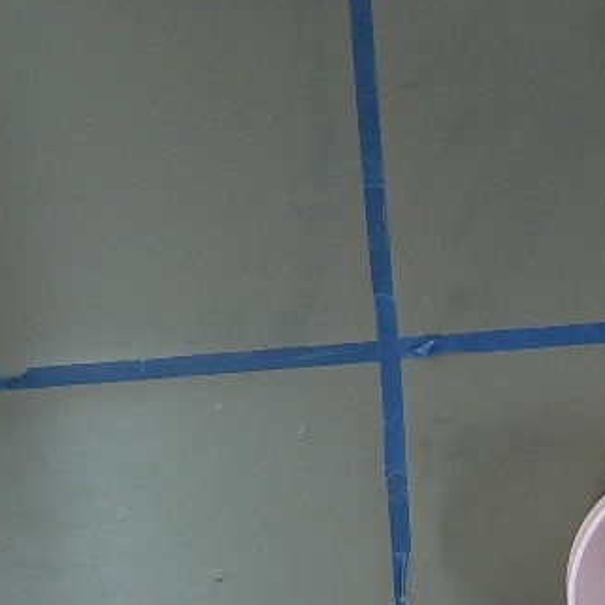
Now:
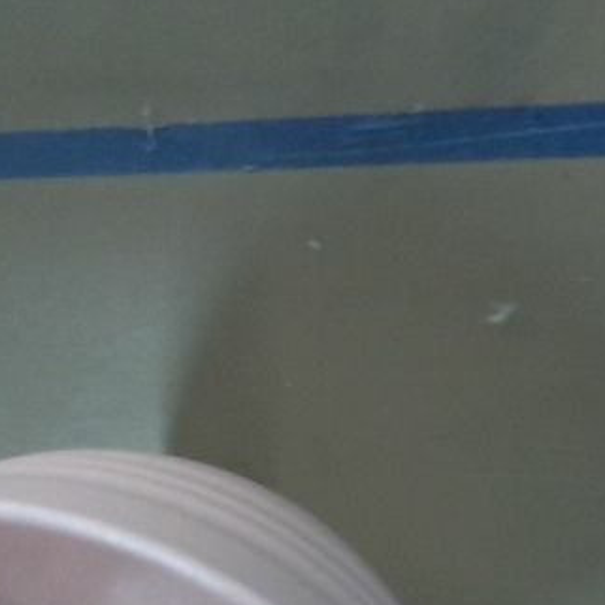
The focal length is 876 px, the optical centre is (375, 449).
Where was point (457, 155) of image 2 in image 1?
[277, 366]
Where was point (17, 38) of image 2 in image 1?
[79, 324]
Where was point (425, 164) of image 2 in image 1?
[264, 370]
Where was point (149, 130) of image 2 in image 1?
[142, 361]
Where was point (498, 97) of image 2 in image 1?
[292, 343]
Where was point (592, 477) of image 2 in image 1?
[348, 498]
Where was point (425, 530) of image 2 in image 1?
[277, 531]
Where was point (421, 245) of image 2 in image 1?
[265, 403]
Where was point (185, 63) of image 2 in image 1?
[158, 333]
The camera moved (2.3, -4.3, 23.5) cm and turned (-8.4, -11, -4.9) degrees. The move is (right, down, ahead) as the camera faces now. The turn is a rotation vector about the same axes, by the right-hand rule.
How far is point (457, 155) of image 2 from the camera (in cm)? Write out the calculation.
Match in image 1: (277, 366)
Lens distortion: small
Without the rotation = (277, 366) rotated by (8.4, 11, 4.9) degrees = (459, 233)
Parallax in y = 233 − 155 = 78 px
Pixels from centre = 233 − 449 = -216 px
Depth = (focal length × move down − pixels from centre × move ahead) ÷ parallax = (876 × (-4.3) − (-216) × 23.5) ÷ 78 = (-3766.8 − (-5076)) ÷ 78 = 1309.2 ÷ 78 = 16.8 cm
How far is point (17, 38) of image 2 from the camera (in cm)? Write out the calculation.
Match in image 1: (79, 324)
Lens distortion: small
Without the rotation = (79, 324) rotated by (8.4, 11, 4.9) degrees = (267, 180)
Parallax in x = 267 − 17 = 250 px
Pixels from centre = 267 − 375 = -108 px
Depth = (focal length × move right − pixels from centre × move ahead) ÷ parallax = (876 × 2.3 − (-108) × 23.5) ÷ 250 = (2014.8 − (-2538)) ÷ 250 = 4552.8 ÷ 250 = 18.2 cm
